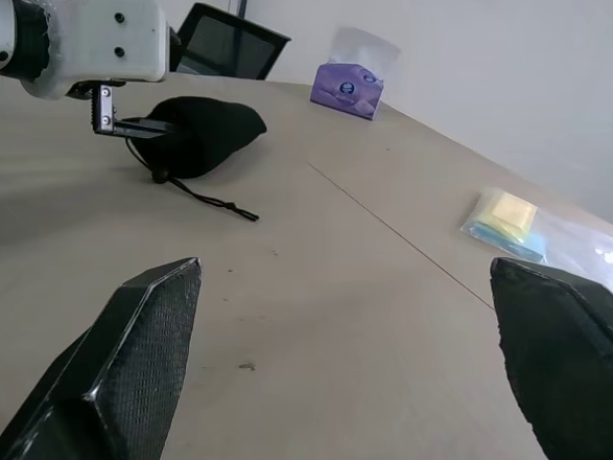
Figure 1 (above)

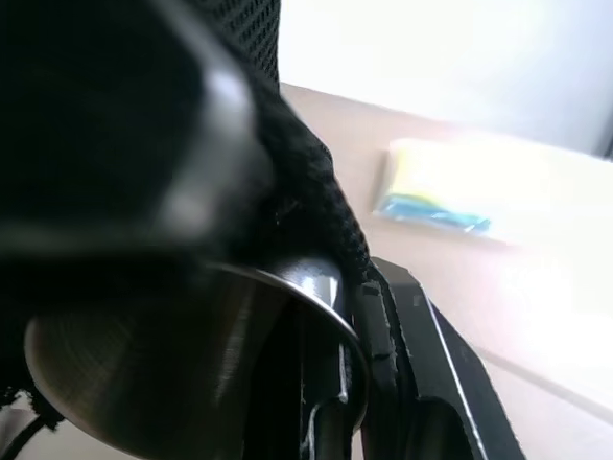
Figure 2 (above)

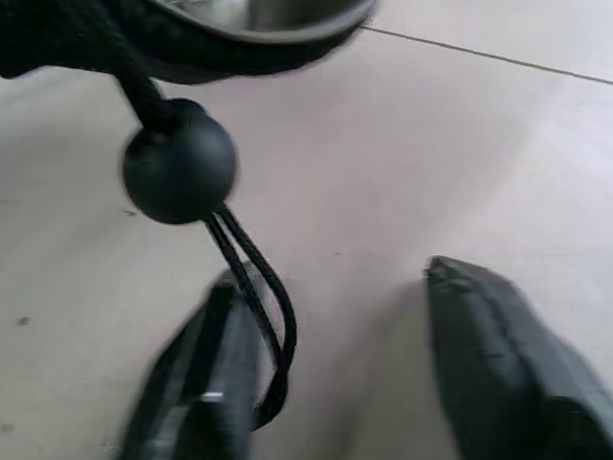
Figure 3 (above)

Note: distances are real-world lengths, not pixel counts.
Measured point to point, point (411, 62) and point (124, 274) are 0.138 m apart.
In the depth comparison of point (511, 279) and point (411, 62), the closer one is point (511, 279).
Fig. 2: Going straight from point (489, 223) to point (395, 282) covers 0.226 m.
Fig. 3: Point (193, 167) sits 0.073 m from the camera.
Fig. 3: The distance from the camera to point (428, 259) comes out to 0.111 m.
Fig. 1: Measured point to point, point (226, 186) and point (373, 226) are 0.147 m apart.
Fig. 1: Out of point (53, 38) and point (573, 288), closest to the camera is point (573, 288).
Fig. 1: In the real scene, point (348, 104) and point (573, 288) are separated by 0.675 m, point to point.
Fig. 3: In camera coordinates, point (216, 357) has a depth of 0.068 m.
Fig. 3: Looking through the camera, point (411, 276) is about 0.108 m away.
